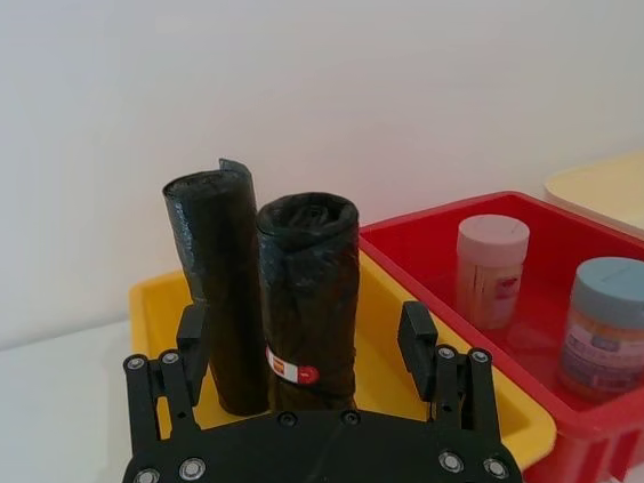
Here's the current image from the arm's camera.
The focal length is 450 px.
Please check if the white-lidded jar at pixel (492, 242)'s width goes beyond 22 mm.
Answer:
Yes.
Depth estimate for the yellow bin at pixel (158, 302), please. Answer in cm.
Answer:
35.1 cm.
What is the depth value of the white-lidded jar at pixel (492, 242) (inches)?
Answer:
12.5 in.
